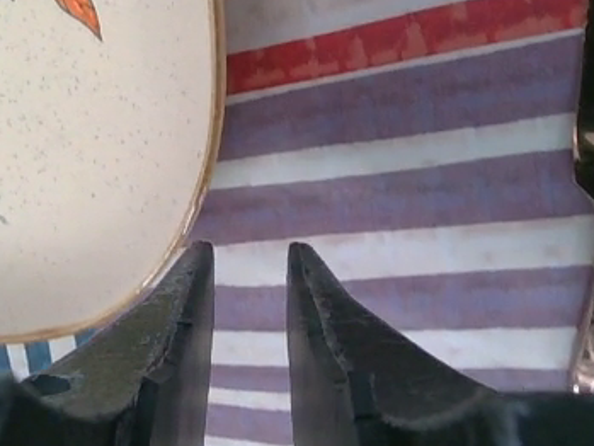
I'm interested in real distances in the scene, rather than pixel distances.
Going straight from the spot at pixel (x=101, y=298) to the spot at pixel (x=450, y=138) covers 102 mm.
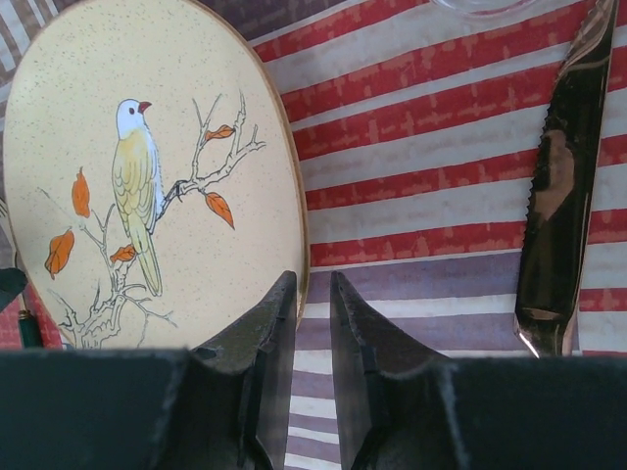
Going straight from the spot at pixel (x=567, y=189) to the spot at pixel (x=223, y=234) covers 141 mm.
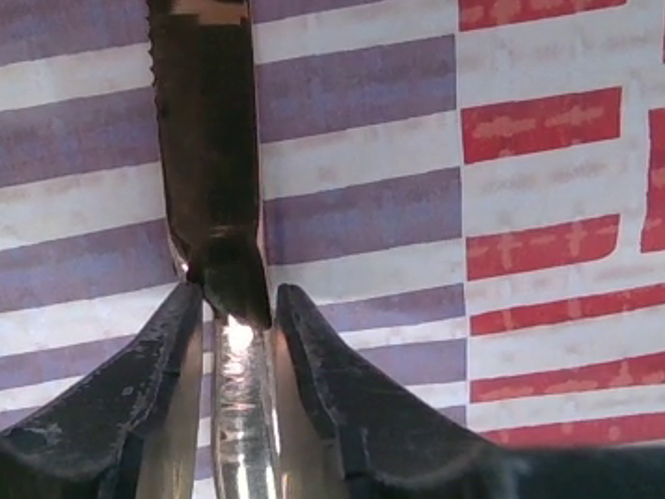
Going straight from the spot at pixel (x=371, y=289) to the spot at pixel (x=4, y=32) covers 89 mm.
